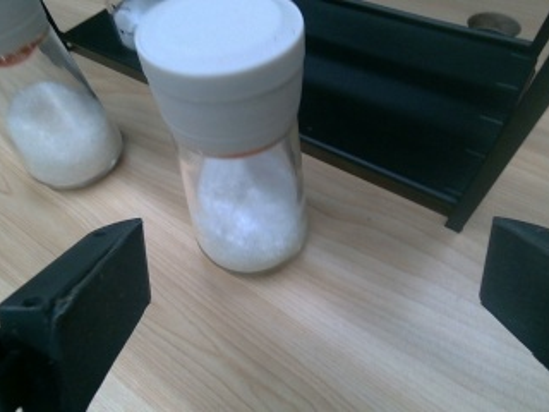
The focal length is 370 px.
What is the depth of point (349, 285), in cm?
21.3
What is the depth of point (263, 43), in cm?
11.5
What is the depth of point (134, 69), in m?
0.318
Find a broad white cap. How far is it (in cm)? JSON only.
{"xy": [220, 48], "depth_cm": 11.4}
